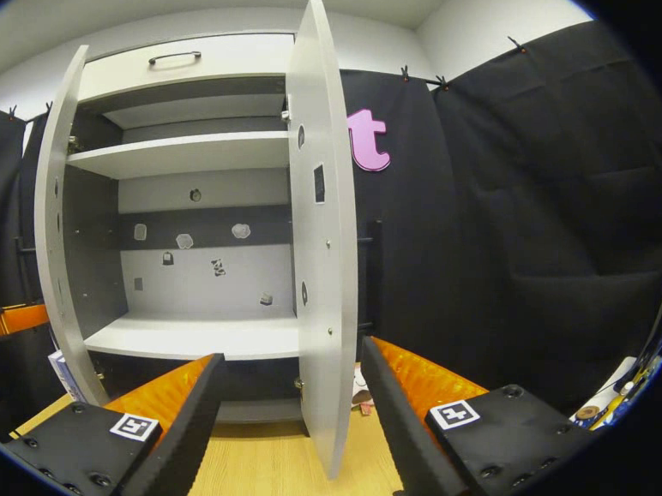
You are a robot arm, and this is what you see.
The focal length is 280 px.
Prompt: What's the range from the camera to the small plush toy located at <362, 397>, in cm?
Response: 70.7 cm

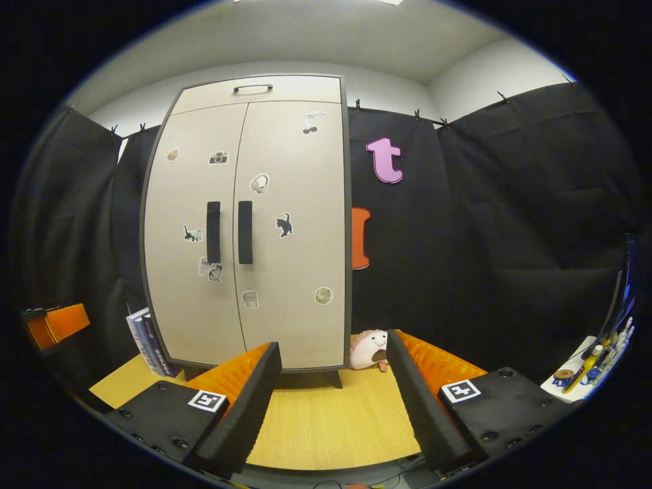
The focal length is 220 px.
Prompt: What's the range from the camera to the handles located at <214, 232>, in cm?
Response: 41.1 cm

